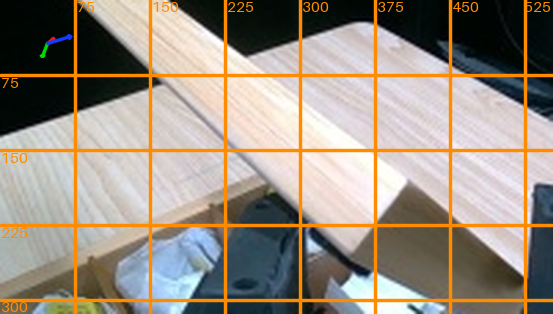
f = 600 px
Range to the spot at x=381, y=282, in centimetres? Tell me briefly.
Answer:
31.1 cm.
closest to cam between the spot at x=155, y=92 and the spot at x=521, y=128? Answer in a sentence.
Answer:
The spot at x=521, y=128 is nearer.
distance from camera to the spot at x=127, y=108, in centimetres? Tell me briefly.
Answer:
About 58.7 cm from the camera.
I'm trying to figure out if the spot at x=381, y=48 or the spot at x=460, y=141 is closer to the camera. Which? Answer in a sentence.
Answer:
That would be the spot at x=460, y=141.
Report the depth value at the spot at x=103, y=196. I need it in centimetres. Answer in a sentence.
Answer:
It's about 48.4 cm away.
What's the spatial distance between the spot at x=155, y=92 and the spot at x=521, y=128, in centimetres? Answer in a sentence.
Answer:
It's about 34.9 cm.
